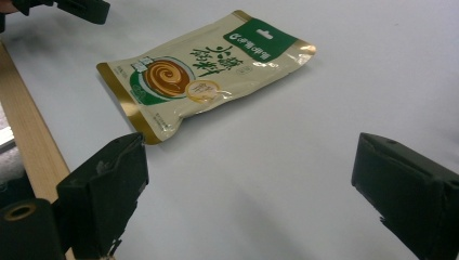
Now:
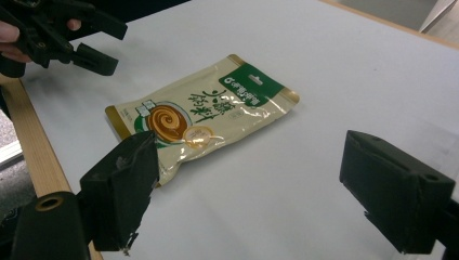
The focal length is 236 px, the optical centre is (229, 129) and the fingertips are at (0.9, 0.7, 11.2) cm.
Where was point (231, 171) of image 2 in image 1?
[240, 128]
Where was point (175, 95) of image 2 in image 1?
[176, 51]
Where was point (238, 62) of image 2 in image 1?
[244, 18]
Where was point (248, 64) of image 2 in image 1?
[256, 19]
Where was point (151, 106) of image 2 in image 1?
[148, 62]
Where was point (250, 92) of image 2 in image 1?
[259, 46]
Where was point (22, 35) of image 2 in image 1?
out of view
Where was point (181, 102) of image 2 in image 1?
[182, 57]
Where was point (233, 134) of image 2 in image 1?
[241, 89]
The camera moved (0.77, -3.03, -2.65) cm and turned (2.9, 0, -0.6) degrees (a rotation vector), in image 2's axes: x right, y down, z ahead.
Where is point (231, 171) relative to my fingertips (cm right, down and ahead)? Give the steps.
Match in image 1: (240, 128)
Lens distortion: small
With the camera's turn undone = (240, 128) rotated by (-2.9, 0, 0.6) degrees = (240, 140)
Parallax in y = 140 - 171 = -31 px
Pixels from centre = 140 - 129 = 11 px
Depth = (focal length * move down - pixels from centre * move ahead) / parallax = (236 * (-3.03) - 11 * (-2.65)) / (-31) = (-715.08 - (-29.15)) / (-31) = -685.93 / (-31) = 22.1 cm
Right of the camera = (x - centre x) * depth / focal length = (231 - 229) * 22.1 / 236 = 0.2 cm
Down from the camera = (y - centre y) * depth / focal length = (171 - 129) * 22.1 / 236 = 3.9 cm
From the fingertips = (right, down, depth) - fingertips = (0.2, 3.9, 22.1) - (0.9, 0.7, 11.2) = (-0.7, 3.2, 10.9) cm
Between the fingers? no
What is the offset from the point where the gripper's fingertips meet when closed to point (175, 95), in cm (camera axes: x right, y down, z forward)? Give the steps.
Match in image 1: (176, 51)
Lens distortion: small
With the camera's turn undone = (176, 51) rotated by (-2.9, 0, 0.6) degrees = (178, 64)
Parallax in y = 64 - 95 = -31 px
Pixels from centre = 64 - 129 = -65 px
Depth = (focal length * move down - pixels from centre * move ahead) / parallax = (236 * (-3.03) - (-65) * (-2.65)) / (-31) = (-715.08 - 172.25) / (-31) = -887.33 / (-31) = 28.6 cm
Right of the camera = (x - centre x) * depth / focal length = (175 - 229) * 28.6 / 236 = -6.5 cm
Down from the camera = (y - centre y) * depth / focal length = (95 - 129) * 28.6 / 236 = -4.1 cm
From the fingertips = (right, down, depth) - fingertips = (-6.5, -4.1, 28.6) - (0.9, 0.7, 11.2) = (-7.4, -4.8, 17.4) cm
Between the fingers? no
